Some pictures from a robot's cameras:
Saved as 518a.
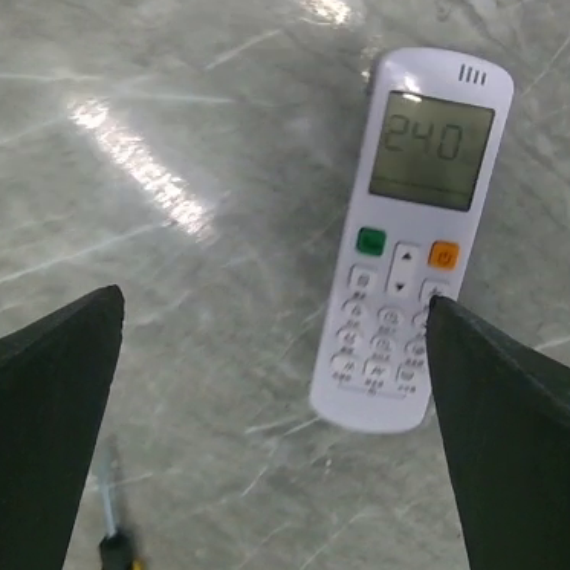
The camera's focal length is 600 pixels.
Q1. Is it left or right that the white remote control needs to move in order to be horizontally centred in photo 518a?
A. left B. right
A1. A

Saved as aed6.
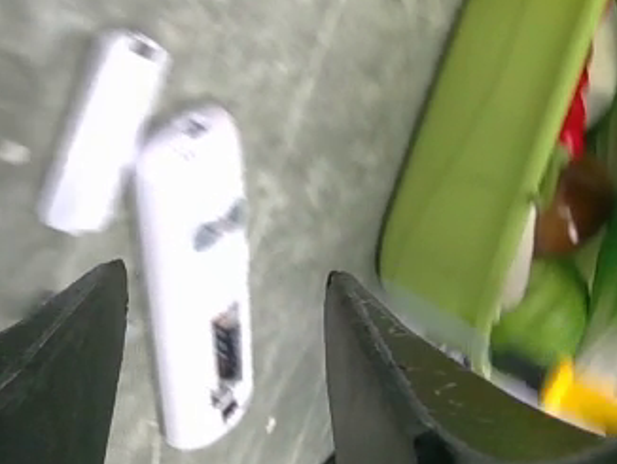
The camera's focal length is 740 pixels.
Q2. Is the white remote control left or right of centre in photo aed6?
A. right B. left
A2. B

